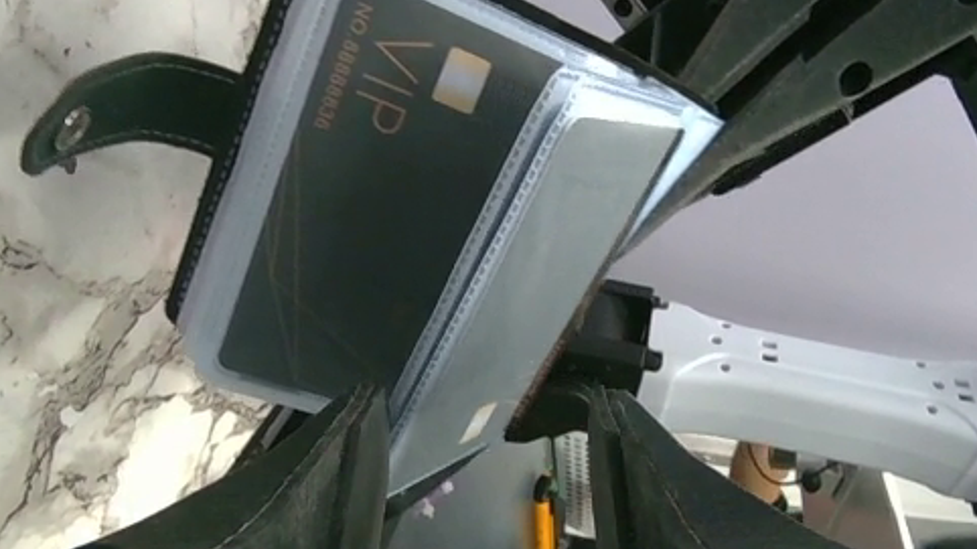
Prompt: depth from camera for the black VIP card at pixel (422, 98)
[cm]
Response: From the viewpoint of this photo, the black VIP card at pixel (422, 98) is 15.5 centimeters away.

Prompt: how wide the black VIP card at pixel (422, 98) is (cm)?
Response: Measured across, the black VIP card at pixel (422, 98) comes to 3.8 centimeters.

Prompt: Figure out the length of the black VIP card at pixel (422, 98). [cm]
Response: At full length, the black VIP card at pixel (422, 98) measures close to 8.2 centimeters.

